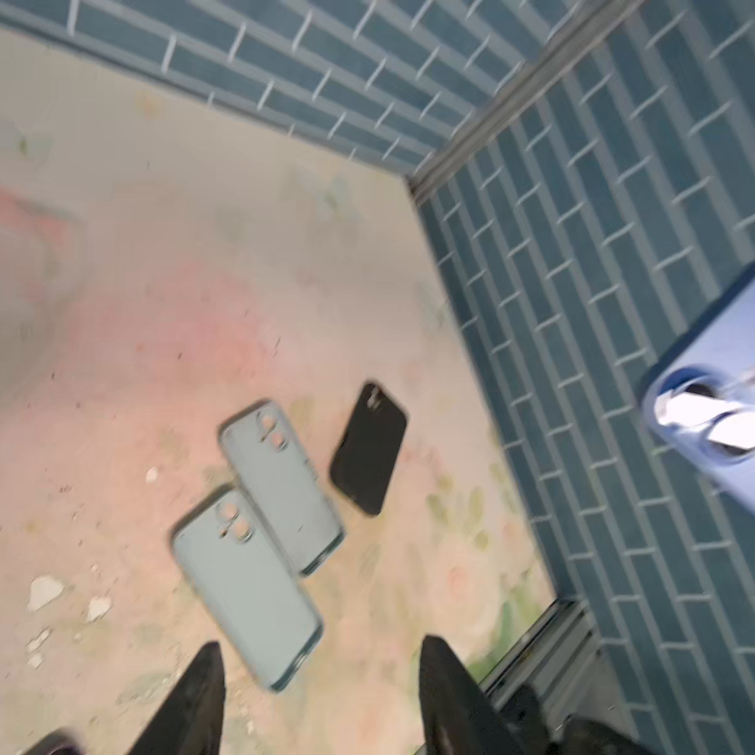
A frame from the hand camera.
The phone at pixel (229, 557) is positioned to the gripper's left.
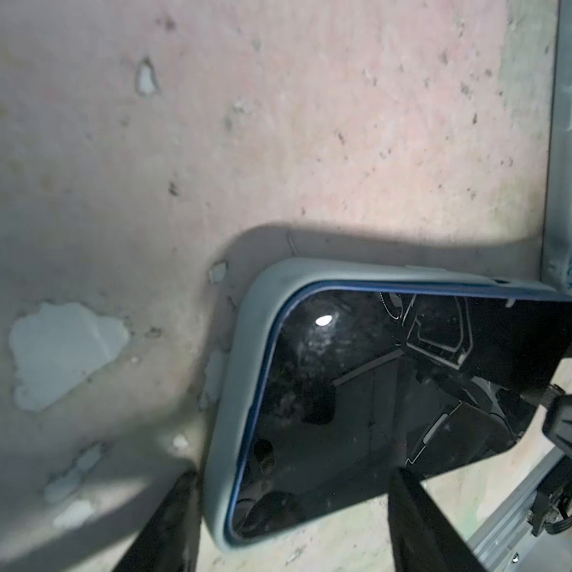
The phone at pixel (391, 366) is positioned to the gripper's right.
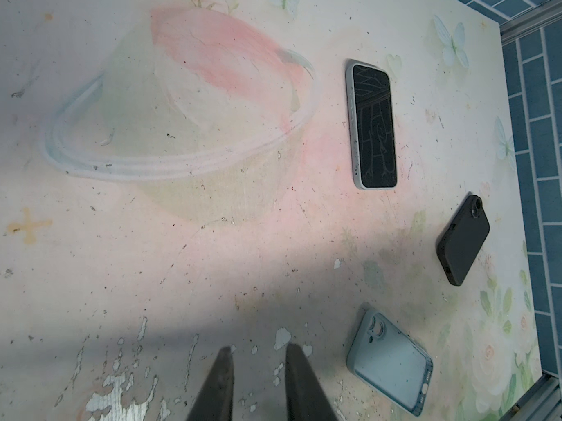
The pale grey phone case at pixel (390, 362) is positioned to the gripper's right.
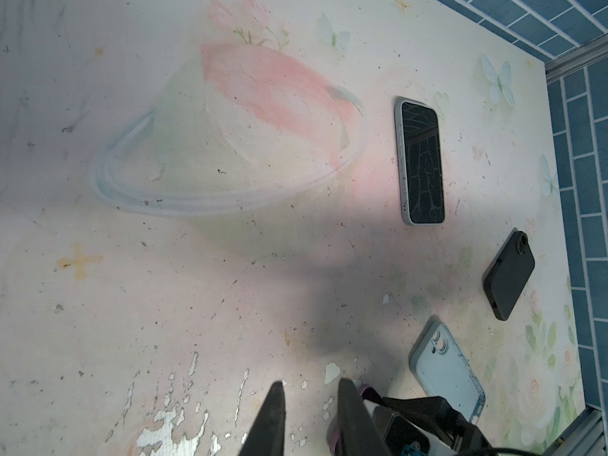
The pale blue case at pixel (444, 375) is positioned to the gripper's right.
